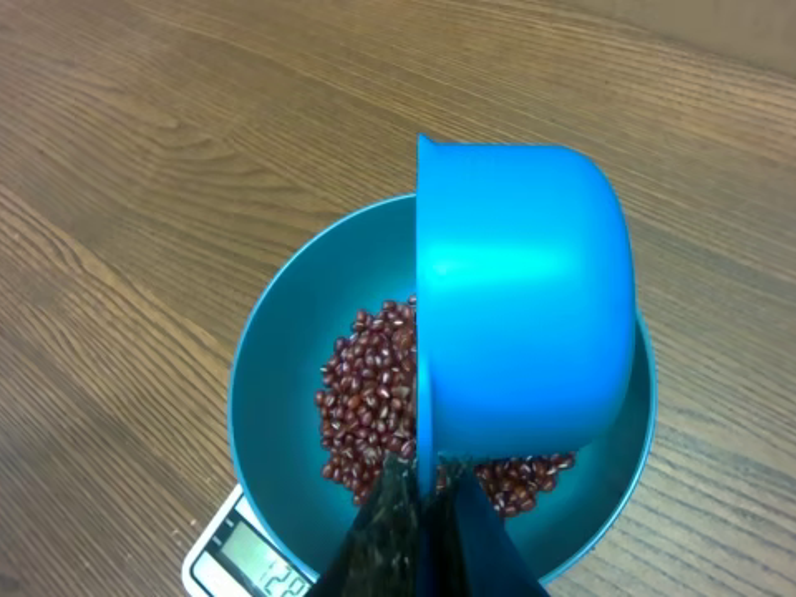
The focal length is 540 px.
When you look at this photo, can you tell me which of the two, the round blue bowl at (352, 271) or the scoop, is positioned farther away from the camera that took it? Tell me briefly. Probably the round blue bowl.
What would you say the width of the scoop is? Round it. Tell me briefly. 5 centimetres
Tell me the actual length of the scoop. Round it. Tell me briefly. Roughly 7 centimetres at its longest.
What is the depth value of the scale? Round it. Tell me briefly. Estimated at 27 centimetres.
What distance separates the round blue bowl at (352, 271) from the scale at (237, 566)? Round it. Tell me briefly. About 16 centimetres, straight-line.
